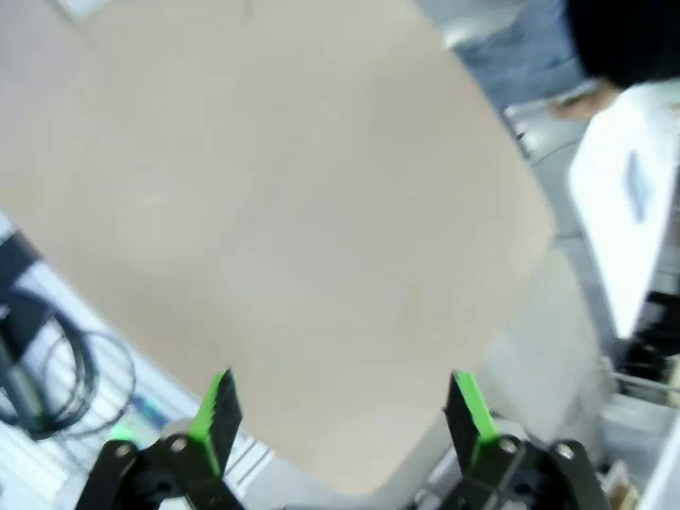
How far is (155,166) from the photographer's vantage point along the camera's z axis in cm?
34.7

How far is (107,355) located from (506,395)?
1869mm

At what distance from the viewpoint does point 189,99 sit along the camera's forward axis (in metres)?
0.356

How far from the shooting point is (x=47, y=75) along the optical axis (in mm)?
279

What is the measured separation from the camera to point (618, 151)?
2.804 ft

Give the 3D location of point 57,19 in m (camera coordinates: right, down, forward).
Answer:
(-0.310, -0.273, 0.271)

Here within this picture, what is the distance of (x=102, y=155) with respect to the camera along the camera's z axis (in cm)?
32.1

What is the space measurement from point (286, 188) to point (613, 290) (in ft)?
3.103

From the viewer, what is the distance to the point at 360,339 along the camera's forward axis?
471 mm

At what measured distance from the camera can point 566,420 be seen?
218.0cm

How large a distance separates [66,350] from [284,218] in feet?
1.166

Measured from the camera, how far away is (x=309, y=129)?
0.420 metres

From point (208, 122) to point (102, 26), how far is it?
17.5 centimetres

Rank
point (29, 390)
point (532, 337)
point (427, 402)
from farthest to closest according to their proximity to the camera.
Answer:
point (532, 337) → point (427, 402) → point (29, 390)

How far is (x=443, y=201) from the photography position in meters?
0.515

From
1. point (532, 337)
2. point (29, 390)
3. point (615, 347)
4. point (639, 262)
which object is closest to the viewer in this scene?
point (29, 390)

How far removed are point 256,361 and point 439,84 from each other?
0.446 metres

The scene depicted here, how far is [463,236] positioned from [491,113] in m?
0.213

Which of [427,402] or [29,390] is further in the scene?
[427,402]

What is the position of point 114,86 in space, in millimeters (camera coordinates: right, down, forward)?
(-233, -187, 317)

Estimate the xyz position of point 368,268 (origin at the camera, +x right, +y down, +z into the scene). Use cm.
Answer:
(3.1, -0.2, 46.7)

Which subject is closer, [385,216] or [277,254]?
[277,254]

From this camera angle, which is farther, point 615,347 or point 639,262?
point 615,347
